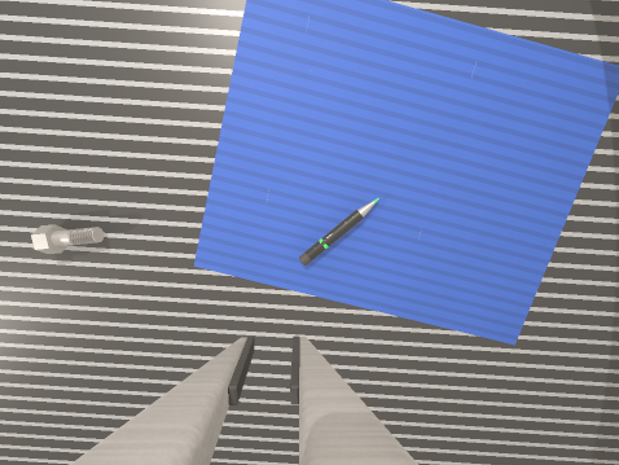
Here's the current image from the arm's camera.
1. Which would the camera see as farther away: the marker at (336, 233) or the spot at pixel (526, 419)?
The spot at pixel (526, 419)
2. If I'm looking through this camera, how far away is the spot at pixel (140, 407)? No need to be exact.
About 32 centimetres
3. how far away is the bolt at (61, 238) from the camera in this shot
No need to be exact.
About 26 centimetres
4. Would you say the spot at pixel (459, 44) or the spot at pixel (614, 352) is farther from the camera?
The spot at pixel (614, 352)
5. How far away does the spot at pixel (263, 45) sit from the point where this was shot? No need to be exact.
About 26 centimetres
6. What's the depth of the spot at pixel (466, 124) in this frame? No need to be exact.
About 28 centimetres
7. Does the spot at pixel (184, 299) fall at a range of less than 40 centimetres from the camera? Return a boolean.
True
